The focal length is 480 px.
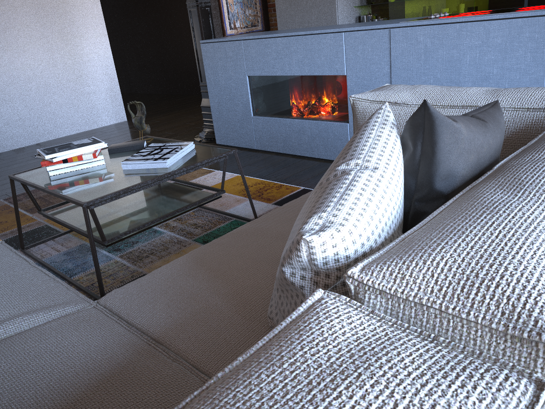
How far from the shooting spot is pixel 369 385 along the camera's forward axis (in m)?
0.40

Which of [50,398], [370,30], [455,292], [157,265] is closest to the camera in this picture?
[455,292]

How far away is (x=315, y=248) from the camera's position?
0.62 m

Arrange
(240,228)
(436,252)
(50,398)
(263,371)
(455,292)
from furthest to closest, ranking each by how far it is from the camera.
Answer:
1. (240,228)
2. (50,398)
3. (436,252)
4. (455,292)
5. (263,371)

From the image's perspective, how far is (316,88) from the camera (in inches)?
123

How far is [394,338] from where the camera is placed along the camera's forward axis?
0.47 m

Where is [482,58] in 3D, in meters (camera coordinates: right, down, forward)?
(1.03, -0.71, 2.34)

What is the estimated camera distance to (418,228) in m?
0.72

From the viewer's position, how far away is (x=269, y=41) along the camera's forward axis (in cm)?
324

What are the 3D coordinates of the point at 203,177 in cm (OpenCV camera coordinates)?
(-46, -18, 320)

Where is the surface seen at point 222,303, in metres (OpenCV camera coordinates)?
(-0.11, 0.22, 1.03)

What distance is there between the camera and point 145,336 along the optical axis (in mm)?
1007

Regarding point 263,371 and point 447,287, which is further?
point 447,287

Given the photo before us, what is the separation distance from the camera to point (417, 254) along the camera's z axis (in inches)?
23.2

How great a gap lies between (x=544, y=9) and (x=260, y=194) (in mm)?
1645

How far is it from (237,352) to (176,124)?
4463 millimetres

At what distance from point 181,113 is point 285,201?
3505 mm

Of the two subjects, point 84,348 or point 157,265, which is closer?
point 84,348

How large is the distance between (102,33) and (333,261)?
5.43 meters

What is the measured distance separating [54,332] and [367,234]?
0.72m

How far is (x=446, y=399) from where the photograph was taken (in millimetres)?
381

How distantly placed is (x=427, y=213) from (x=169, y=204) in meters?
1.53

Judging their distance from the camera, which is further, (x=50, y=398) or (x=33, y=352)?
(x=33, y=352)
